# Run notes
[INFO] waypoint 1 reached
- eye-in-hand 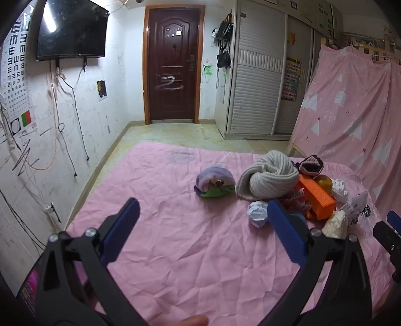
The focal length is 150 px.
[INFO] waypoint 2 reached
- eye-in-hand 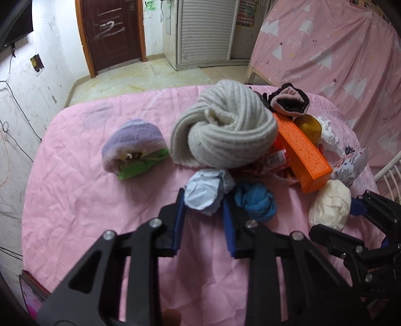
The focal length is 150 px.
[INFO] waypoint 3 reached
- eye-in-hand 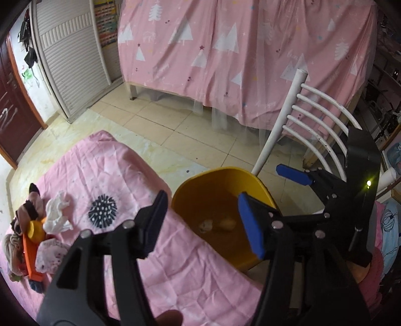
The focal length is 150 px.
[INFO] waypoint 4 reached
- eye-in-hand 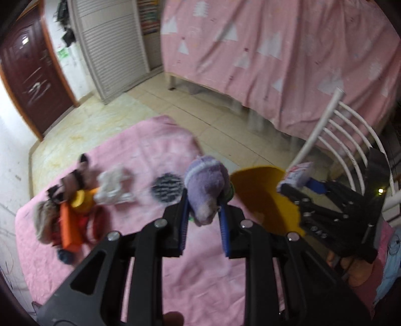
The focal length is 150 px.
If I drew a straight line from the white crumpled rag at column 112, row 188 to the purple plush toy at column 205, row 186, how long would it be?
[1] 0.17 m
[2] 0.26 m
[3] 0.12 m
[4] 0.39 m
[1]

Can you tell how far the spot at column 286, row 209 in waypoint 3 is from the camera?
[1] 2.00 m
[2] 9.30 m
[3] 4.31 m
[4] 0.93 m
[4]

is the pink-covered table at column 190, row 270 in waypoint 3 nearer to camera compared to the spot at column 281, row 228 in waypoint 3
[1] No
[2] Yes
[1]

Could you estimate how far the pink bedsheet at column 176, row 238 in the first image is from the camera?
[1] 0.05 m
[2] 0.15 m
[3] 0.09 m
[2]

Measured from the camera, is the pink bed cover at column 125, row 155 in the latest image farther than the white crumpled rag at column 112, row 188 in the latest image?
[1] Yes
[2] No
[1]

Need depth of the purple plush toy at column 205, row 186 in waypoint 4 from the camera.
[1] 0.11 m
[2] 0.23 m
[1]

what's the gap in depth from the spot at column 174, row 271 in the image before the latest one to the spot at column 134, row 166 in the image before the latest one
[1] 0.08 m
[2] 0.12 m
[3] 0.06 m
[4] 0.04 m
[1]

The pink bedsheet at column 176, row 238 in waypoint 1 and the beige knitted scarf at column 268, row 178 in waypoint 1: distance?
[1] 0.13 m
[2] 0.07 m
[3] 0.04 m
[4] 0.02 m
[1]

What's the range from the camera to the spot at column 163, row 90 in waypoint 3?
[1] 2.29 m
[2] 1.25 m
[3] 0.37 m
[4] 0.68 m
[2]

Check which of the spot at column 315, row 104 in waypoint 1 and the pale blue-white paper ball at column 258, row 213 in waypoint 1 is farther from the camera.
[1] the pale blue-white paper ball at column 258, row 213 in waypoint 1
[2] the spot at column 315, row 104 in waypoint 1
[2]

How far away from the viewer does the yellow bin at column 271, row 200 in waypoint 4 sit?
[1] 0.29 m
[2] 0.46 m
[2]

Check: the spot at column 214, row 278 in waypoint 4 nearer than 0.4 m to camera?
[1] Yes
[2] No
[1]

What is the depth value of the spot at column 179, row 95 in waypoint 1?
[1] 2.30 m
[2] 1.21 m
[1]

